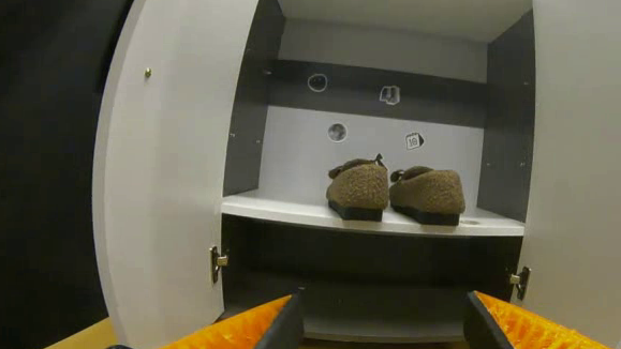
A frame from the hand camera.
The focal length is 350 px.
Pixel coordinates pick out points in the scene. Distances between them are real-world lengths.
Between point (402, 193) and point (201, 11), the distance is 39.5 centimetres.
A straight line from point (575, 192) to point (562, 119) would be 11.8 centimetres long.
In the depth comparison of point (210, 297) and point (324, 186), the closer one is point (210, 297).
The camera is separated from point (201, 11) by 32.2 centimetres.
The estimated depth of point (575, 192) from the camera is 32.9 centimetres.
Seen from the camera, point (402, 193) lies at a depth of 50.4 centimetres.
